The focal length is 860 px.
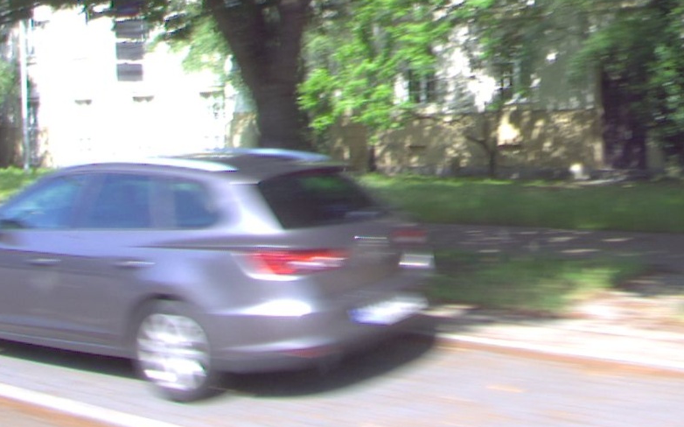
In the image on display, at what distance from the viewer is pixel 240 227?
525 centimetres

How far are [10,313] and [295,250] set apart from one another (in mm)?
2496

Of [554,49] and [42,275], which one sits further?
[554,49]

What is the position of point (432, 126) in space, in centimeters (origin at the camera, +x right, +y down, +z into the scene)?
(333, -303, 3106)

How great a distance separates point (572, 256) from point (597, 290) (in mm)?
1487

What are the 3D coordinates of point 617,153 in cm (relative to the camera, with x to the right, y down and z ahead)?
(900, -184, 2702)

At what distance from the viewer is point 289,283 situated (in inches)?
199

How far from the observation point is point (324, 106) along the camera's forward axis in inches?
1152

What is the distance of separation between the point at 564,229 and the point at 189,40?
577 centimetres

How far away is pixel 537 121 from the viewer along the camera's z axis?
2823 cm

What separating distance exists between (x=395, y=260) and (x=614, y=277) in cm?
337

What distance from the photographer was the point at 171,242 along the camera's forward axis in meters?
5.47

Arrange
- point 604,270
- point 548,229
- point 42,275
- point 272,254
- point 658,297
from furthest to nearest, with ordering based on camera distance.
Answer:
1. point 548,229
2. point 604,270
3. point 658,297
4. point 42,275
5. point 272,254

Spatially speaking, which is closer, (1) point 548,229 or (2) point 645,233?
(2) point 645,233

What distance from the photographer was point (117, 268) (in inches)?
227

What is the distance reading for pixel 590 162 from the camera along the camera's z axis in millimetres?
27095

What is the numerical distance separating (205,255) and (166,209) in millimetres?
512

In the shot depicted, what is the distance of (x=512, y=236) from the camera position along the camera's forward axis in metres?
11.5

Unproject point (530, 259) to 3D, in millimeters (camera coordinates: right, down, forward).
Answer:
(2088, 498, 9335)

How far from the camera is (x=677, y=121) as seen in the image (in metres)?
21.7

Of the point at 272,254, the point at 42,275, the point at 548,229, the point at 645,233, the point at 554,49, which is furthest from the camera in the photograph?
the point at 554,49

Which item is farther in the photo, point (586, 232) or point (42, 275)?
point (586, 232)

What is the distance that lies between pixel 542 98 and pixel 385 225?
2386 centimetres
